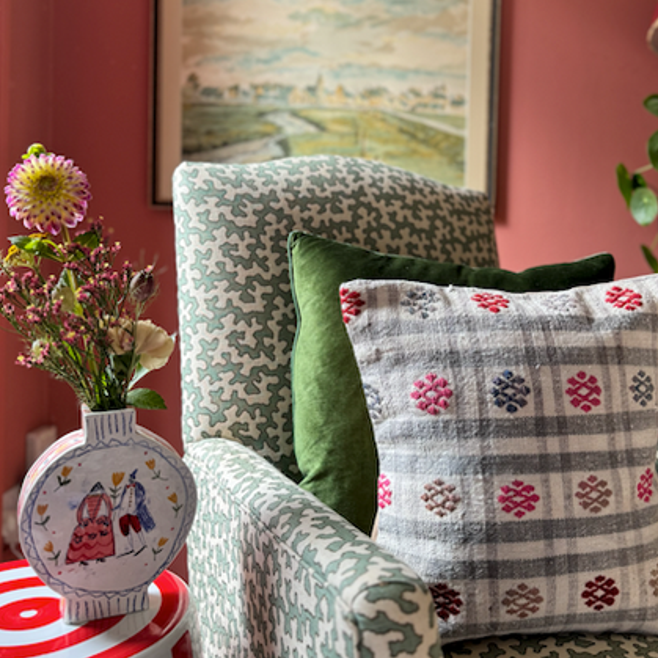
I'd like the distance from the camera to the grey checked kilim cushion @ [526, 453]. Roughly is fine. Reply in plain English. Close to 4 feet.
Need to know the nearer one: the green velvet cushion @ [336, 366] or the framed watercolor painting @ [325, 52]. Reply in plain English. The green velvet cushion is closest.
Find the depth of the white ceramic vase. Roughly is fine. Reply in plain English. It's 4 feet away.
